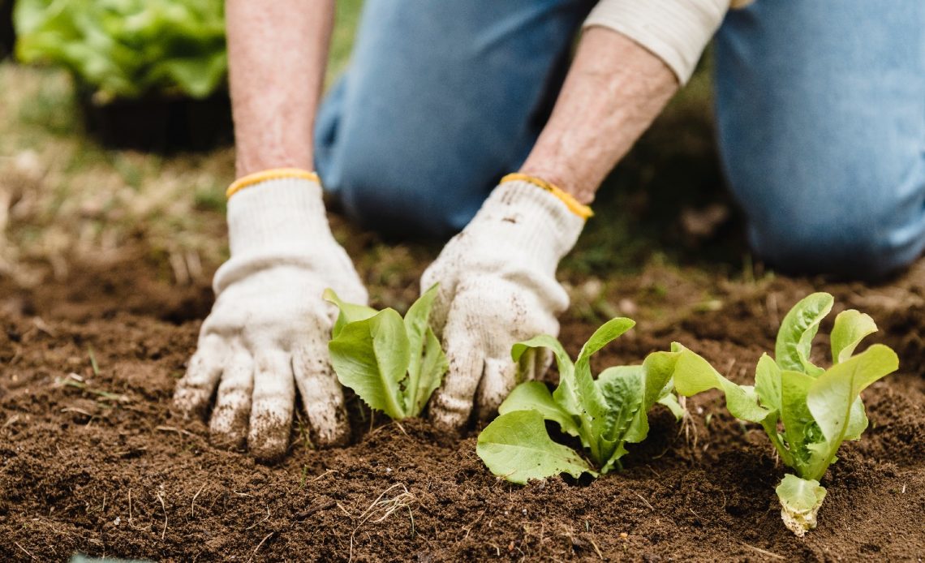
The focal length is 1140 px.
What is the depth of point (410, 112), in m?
1.18
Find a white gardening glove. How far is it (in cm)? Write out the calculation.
Position in the image: (274, 321)
Opposite edges: (257, 457), (290, 171)
Size in pixels = sqrt((290 - 257)^2 + (457 - 171)^2) = 288 px
Actual size ≈ 21.1 cm
Distance = focal length * actual size / size in pixels = 1140 * 21.1 / 288 = 83.5 cm
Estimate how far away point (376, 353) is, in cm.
77.4
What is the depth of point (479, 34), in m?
1.16
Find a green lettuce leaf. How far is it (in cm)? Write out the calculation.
Position in the image: (527, 449)
Opposite edges: (478, 435), (595, 472)
Size in pixels = sqrt((595 - 478)^2 + (472 - 435)^2) = 123 px
Actual size ≈ 8.1 cm
Distance = focal length * actual size / size in pixels = 1140 * 8.1 / 123 = 75.1 cm
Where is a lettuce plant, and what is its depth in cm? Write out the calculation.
Position in the image: (802, 398)
Opposite edges: (784, 522), (824, 293)
Size in pixels = sqrt((824 - 784)^2 + (522 - 293)^2) = 232 px
Actual size ≈ 14.6 cm
Distance = focal length * actual size / size in pixels = 1140 * 14.6 / 232 = 71.7 cm
